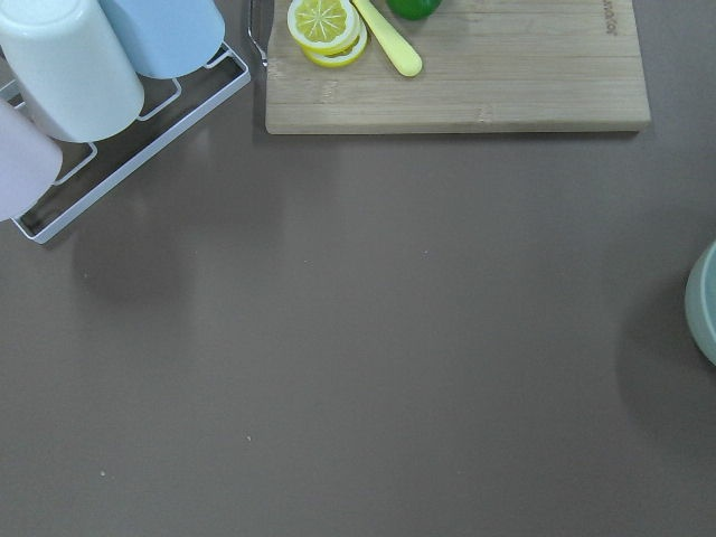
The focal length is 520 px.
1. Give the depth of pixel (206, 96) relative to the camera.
0.449 metres
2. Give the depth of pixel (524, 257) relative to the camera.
0.428 metres
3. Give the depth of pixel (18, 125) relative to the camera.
0.315 metres
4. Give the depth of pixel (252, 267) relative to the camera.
0.421 metres
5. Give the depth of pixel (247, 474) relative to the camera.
0.385 metres
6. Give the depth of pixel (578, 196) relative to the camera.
0.441 metres
